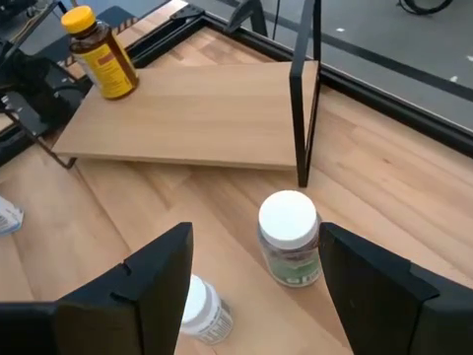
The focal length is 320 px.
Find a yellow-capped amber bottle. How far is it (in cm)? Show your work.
Location: (97, 48)
Endpoints: (80, 64), (117, 40)
Span in the image = sqrt((117 - 80)**2 + (64 - 40)**2) = 44 px
Actual span ~ 6.8 cm
Distance from the camera = focal length * actual span / span in the image = 320 * 6.8 / 44 = 49.5 cm
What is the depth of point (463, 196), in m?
0.36
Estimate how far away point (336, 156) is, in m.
0.43
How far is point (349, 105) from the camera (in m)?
0.48
